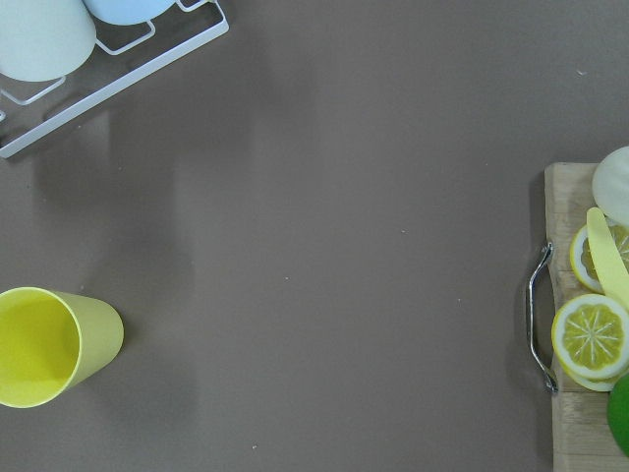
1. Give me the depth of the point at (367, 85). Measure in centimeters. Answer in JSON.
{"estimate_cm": 38.1}
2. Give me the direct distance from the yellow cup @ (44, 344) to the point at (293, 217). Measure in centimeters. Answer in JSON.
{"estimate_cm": 21.2}
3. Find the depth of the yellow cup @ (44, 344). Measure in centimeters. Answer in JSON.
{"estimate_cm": 34.4}
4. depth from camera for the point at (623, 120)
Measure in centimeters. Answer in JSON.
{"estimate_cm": 36.9}
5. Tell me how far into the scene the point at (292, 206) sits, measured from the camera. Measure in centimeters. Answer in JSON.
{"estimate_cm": 37.2}
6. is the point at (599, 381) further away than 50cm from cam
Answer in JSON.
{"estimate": false}
